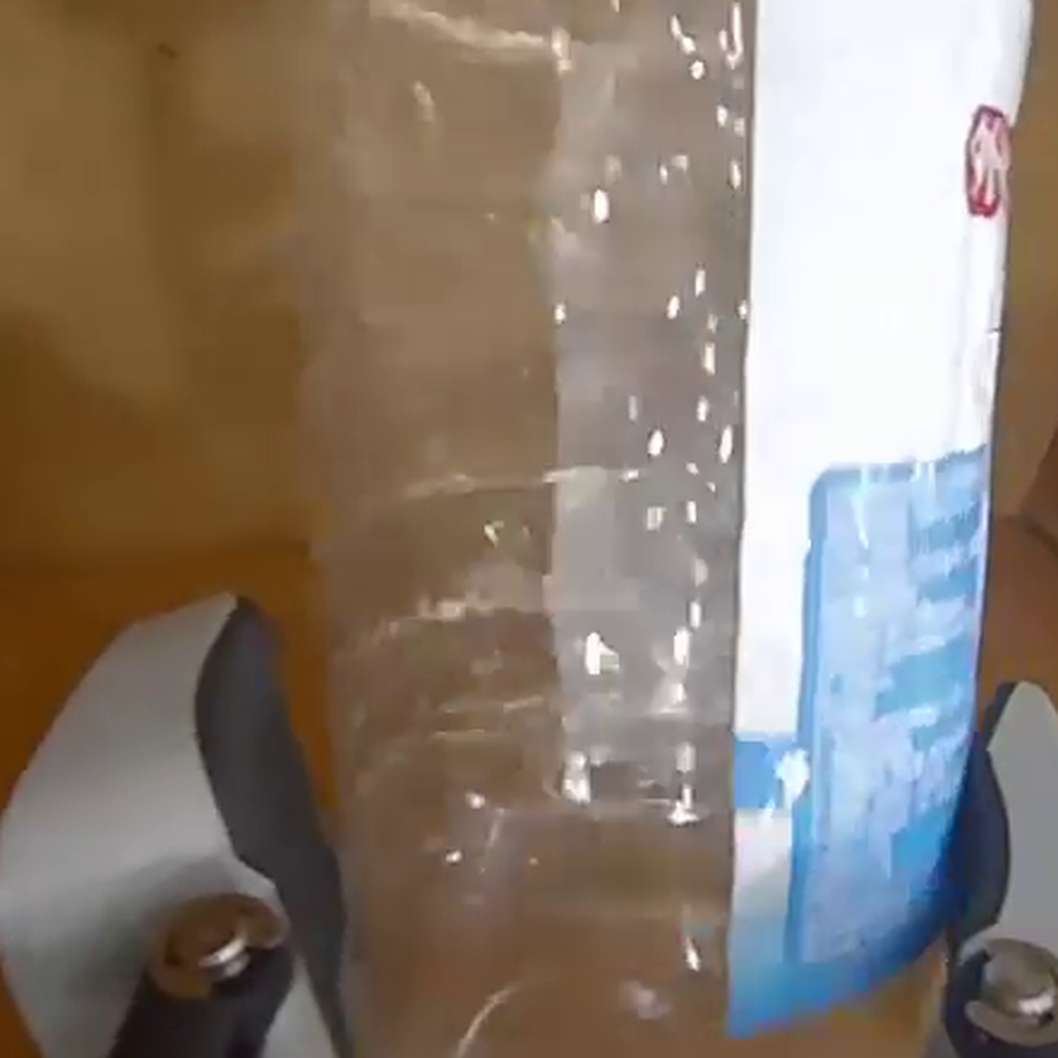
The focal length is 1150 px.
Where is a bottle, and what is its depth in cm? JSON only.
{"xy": [632, 142], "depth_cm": 7.8}
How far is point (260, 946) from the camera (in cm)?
9.1
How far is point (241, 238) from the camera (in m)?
0.192
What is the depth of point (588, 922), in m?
0.099
